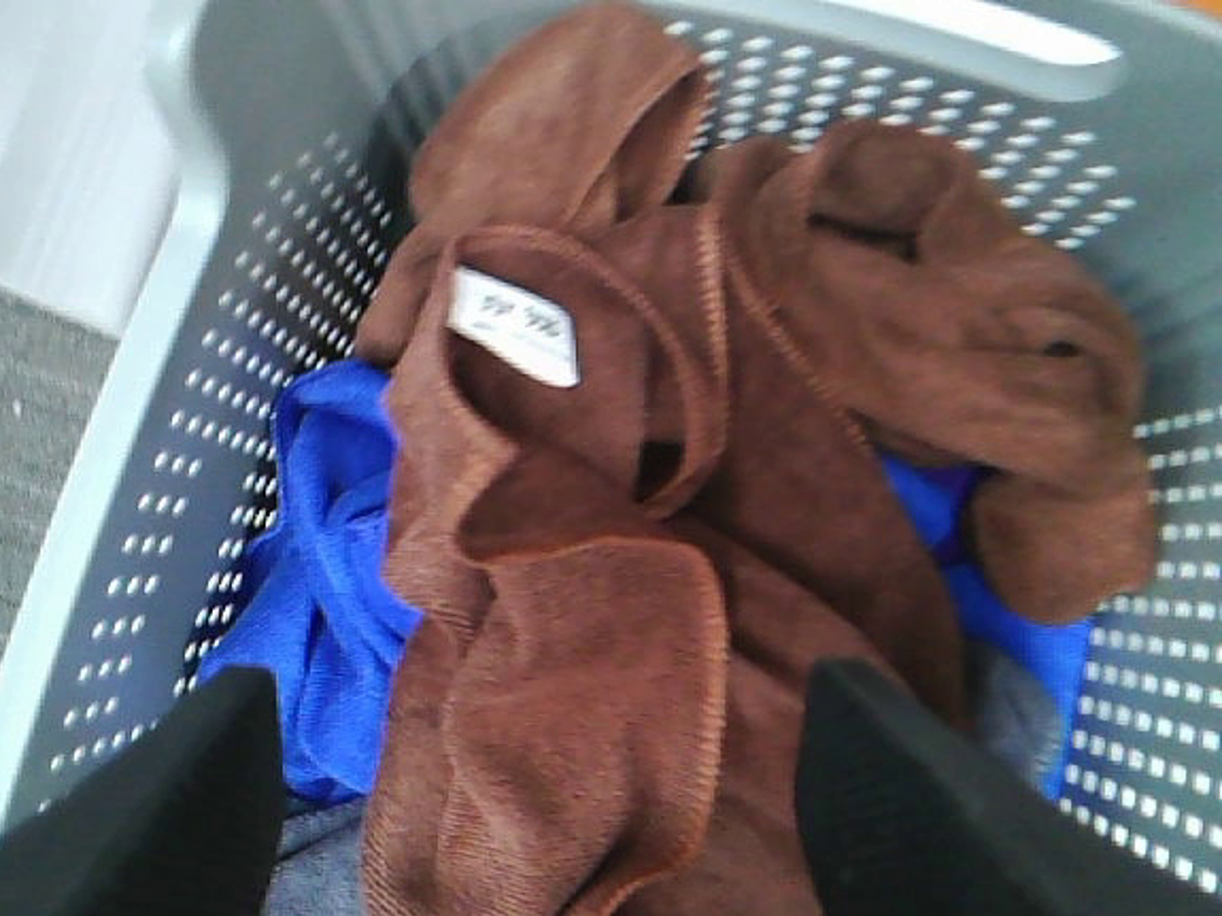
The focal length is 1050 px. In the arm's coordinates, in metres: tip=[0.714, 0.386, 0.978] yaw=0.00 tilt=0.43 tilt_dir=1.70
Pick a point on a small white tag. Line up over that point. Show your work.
Small white tag: at (515, 324)
Going straight down, the gripper lands at: (557, 633)
Error right in the image ≈ -0.011 m
Error up in the image ≈ 0.072 m
Image right, in the arm's axes = (cos(yaw), sin(yaw)) = (cos(0.00), sin(0.00)) = (1.000, 0.000)
Image up, in the arm's axes = (-sin(yaw), cos(yaw)) = (0.000, 1.000)
Move = error right × image right + error up × image up = -0.011 × (1.000, 0.000) + 0.072 × (0.000, 1.000) = (-0.011, 0.072) m
Goal = tip + move = (0.714, 0.386) + (-0.011, 0.072) = (0.703, 0.458) m
Distance to move = √((-0.011)² + 0.072²) = 0.073 m
Lined up before moving (within 0.02 m)? 0.073 ≥ 0.02, so no
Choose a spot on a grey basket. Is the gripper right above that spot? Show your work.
Grey basket: at (298, 105)
Going straight down, the gripper lands at: (557, 633)
Error right in the image ≈ -0.063 m
Error up in the image ≈ 0.123 m
Image right, in the arm's axes = (cos(yaw), sin(yaw)) = (cos(0.00), sin(0.00)) = (1.000, 0.000)
Image up, in the arm's axes = (-sin(yaw), cos(yaw)) = (0.000, 1.000)
Move = error right × image right + error up × image up = -0.063 × (1.000, 0.000) + 0.123 × (0.000, 1.000) = (-0.063, 0.123) m
Goal = tip + move = (0.714, 0.386) + (-0.063, 0.123) = (0.651, 0.509) m
Distance to move = √((-0.063)² + 0.123²) = 0.138 m
Lined up (within 0.02 m)? 0.138 ≥ 0.02, so no
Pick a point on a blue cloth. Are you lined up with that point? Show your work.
Blue cloth: at (321, 621)
Going straight down, the gripper lands at: (557, 633)
Error right in the image ≈ -0.068 m
Error up in the image ≈ -0.003 m
Image right, in the arm's axes = (cos(yaw), sin(yaw)) = (cos(0.00), sin(0.00)) = (1.000, 0.000)
Image up, in the arm's axes = (-sin(yaw), cos(yaw)) = (0.000, 1.000)
Move = error right × image right + error up × image up = -0.068 × (1.000, 0.000) + (-0.003) × (0.000, 1.000) = (-0.068, -0.003) m
Goal = tip + move = (0.714, 0.386) + (-0.068, -0.003) = (0.646, 0.383) m
Distance to move = √((-0.068)² + (-0.003)²) = 0.068 m
Lined up (within 0.02 m)? 0.068 ≥ 0.02, so no
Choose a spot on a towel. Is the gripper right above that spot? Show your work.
Towel: at (959, 334)
Going straight down, the gripper lands at: (557, 633)
Error right in the image ≈ 0.102 m
Error up in the image ≈ 0.076 m
Image right, in the arm's axes = (cos(yaw), sin(yaw)) = (cos(0.00), sin(0.00)) = (1.000, 0.000)
Image up, in the arm's axes = (-sin(yaw), cos(yaw)) = (0.000, 1.000)
Move = error right × image right + error up × image up = 0.102 × (1.000, 0.000) + 0.076 × (0.000, 1.000) = (0.102, 0.076) m
Goal = tip + move = (0.714, 0.386) + (0.102, 0.076) = (0.816, 0.462) m
Distance to move = √(0.102² + 0.076²) = 0.127 m
Lined up (within 0.02 m)? 0.127 ≥ 0.02, so no
